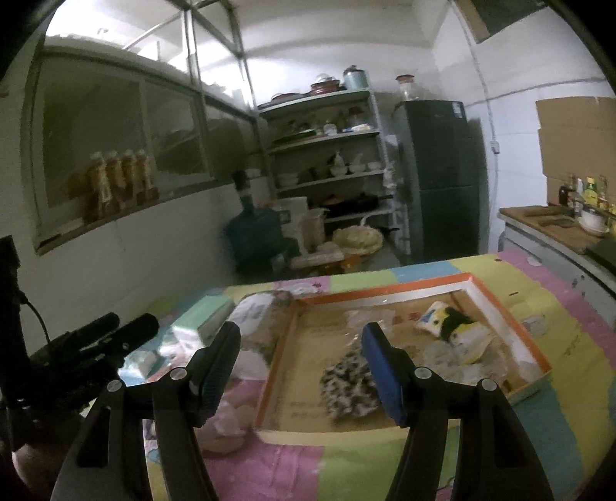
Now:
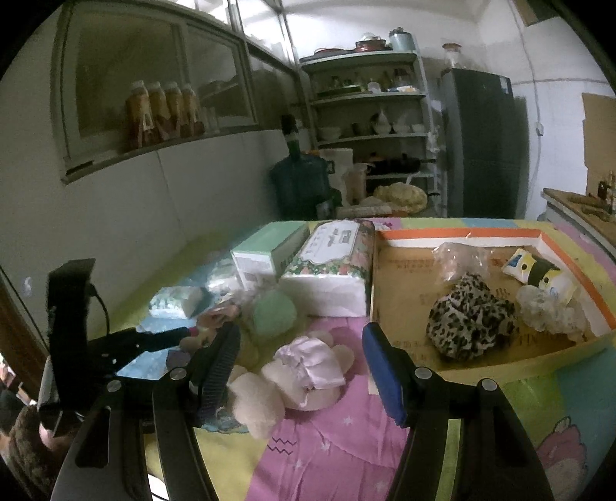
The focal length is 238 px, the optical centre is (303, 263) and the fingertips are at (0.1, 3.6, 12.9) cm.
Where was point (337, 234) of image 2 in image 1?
[252, 310]
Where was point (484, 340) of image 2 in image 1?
[367, 404]
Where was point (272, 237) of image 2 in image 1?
[200, 313]
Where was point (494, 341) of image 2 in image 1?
[376, 405]
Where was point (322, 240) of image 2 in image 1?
[239, 316]
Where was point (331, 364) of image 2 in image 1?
[232, 420]
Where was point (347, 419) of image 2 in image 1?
[247, 460]
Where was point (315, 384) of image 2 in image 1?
[220, 434]
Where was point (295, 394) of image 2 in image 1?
[206, 440]
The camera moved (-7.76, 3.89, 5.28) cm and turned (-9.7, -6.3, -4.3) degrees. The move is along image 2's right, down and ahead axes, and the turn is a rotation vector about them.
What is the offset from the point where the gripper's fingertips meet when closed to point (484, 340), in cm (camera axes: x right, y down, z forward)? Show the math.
In image 1: (367, 404)
Lens distortion: too large to triangulate
Depth by eye: about 14.3 cm
Right of the camera: about 14.7 cm
Down from the camera: about 6.2 cm
Offset = (right, down, depth) - fingertips = (14.7, 6.2, 14.3) - (0.1, 3.6, 12.9) = (14.6, 2.6, 1.4) cm
Between the fingers? no
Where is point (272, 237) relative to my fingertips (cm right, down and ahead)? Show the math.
In image 1: (200, 313)
Lens distortion: too large to triangulate
Depth by eye: about 29.0 cm
Right of the camera = (x - centre x) * depth / focal length = (272 - 303) * 29.0 / 238 = -3.8 cm
Down from the camera = (y - centre y) * depth / focal length = (237 - 263) * 29.0 / 238 = -3.2 cm
Offset = (right, down, depth) - fingertips = (-3.8, -3.2, 29.0) - (0.1, 3.6, 12.9) = (-3.9, -6.8, 16.1) cm
Between the fingers? no
